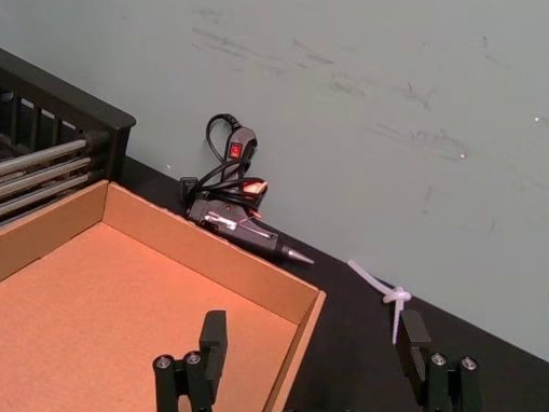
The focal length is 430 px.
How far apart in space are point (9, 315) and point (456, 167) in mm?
349

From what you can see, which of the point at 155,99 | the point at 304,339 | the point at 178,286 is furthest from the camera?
the point at 155,99

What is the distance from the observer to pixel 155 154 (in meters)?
0.472

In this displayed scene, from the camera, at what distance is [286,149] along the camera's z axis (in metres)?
0.411

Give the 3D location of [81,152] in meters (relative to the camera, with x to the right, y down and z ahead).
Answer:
(-0.145, -0.040, 0.325)

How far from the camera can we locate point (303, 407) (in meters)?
0.280

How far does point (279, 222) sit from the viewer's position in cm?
44.6

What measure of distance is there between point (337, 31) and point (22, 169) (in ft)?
0.848

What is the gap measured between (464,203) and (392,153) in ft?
0.257

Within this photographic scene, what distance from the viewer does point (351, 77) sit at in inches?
14.33

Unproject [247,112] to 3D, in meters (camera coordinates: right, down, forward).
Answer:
(-0.026, -0.091, 0.412)

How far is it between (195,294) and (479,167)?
258 millimetres

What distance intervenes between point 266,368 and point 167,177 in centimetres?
25.5

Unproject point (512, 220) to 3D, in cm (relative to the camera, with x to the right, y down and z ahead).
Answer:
(21.0, 1.3, 36.1)

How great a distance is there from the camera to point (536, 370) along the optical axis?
0.387 metres

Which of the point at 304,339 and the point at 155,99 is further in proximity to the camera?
the point at 155,99

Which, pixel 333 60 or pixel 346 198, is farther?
pixel 346 198

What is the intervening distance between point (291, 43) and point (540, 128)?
21.9 cm

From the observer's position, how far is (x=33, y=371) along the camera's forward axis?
244mm

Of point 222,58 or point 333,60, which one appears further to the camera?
point 222,58

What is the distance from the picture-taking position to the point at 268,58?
0.385 metres

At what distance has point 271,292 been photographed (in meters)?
0.337

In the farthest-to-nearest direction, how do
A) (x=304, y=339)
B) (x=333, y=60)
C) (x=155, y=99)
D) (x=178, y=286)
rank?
(x=155, y=99) > (x=333, y=60) > (x=178, y=286) > (x=304, y=339)
